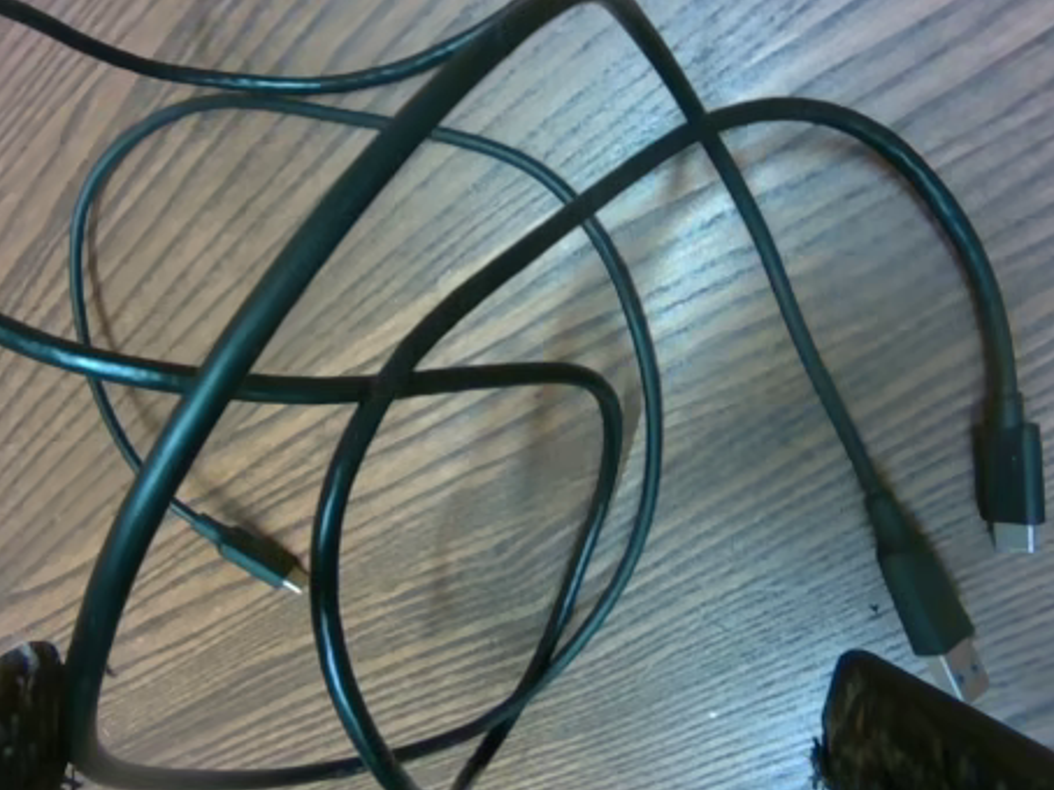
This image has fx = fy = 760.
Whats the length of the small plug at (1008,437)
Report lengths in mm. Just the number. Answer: 36
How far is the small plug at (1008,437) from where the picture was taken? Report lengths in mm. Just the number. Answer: 167
